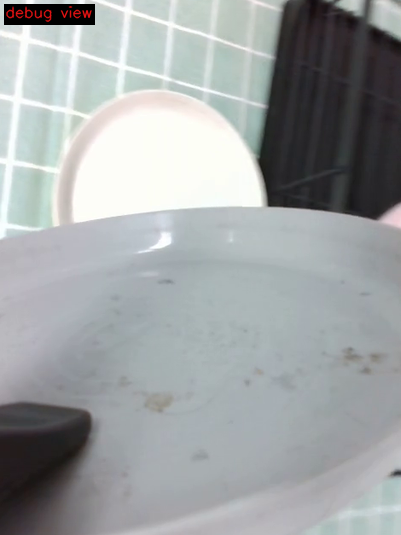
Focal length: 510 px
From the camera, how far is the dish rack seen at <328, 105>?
505 mm
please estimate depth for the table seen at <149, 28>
445 mm
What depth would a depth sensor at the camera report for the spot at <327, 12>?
510 mm
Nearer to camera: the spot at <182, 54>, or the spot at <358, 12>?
the spot at <182, 54>
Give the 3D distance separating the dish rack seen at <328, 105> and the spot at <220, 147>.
132 mm
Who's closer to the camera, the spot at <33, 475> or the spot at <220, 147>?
the spot at <33, 475>
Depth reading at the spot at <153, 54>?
446 mm
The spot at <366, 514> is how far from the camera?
521 mm
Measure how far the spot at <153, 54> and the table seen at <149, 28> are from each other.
22 mm
